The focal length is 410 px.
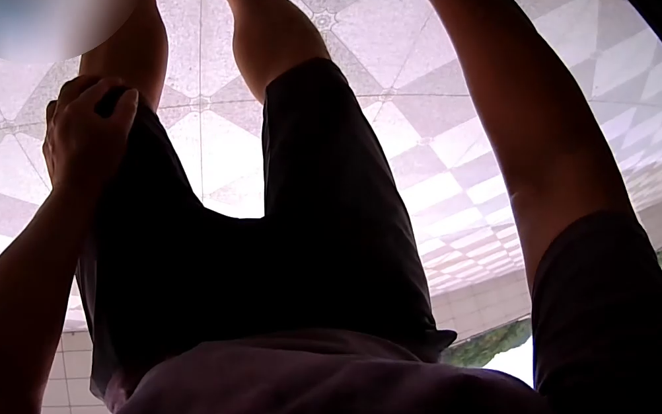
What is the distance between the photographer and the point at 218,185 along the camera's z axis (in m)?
1.565

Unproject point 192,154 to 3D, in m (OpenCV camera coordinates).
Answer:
(-0.472, -0.176, 1.323)

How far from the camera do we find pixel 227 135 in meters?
1.280

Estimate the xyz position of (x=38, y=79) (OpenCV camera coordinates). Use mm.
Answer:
(-743, -319, 803)

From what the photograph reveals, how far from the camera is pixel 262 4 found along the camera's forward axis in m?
0.555

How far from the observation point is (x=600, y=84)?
159.5 centimetres

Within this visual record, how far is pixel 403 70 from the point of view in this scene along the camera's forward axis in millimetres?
1168

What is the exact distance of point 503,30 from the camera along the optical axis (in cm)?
29.6

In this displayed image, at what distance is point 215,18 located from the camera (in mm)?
839

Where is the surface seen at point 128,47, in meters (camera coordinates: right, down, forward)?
(-0.269, -0.214, 0.467)

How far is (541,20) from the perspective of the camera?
3.770 feet

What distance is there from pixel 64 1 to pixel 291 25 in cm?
63.1

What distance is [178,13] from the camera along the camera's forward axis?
79.7cm
